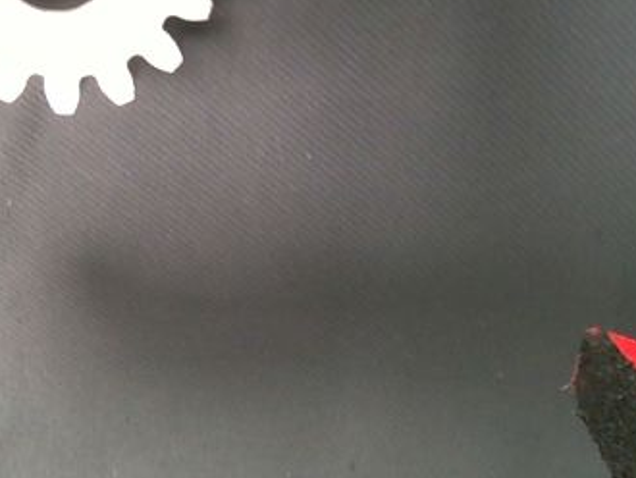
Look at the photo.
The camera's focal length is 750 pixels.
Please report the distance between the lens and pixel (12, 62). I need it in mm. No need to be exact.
92
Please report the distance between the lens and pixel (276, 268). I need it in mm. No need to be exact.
138
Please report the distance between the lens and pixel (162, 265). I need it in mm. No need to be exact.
134
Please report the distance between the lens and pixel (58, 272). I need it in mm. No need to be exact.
132
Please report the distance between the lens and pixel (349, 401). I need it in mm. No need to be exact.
154
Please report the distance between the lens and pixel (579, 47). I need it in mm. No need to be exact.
128
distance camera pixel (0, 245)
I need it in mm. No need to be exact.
128
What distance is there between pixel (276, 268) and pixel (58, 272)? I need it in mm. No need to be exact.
40
